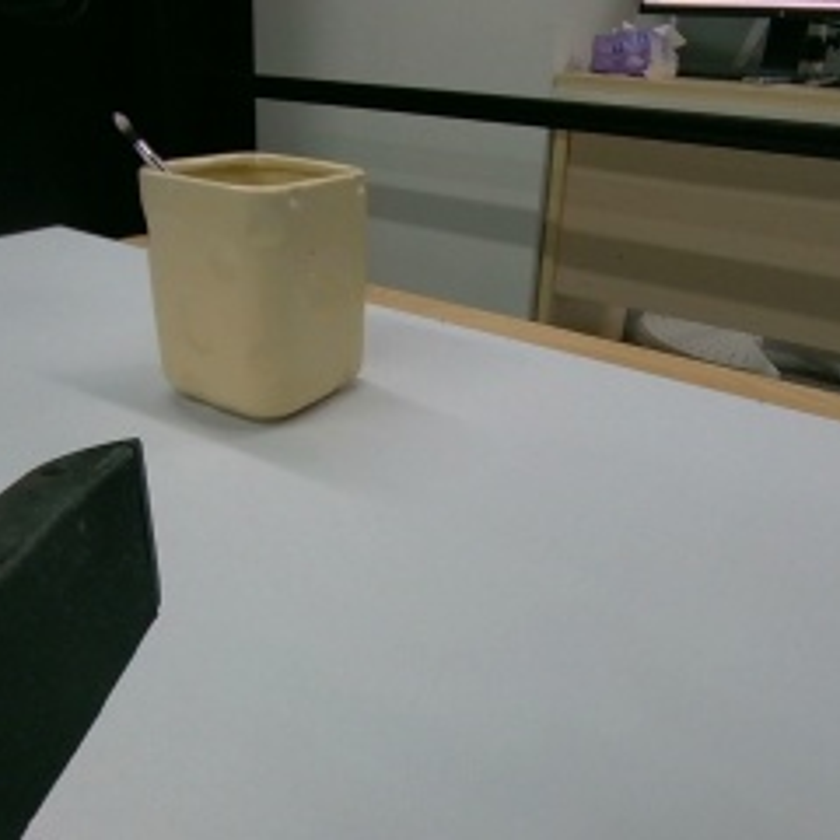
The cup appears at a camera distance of 318 mm.
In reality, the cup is 94 mm wide.
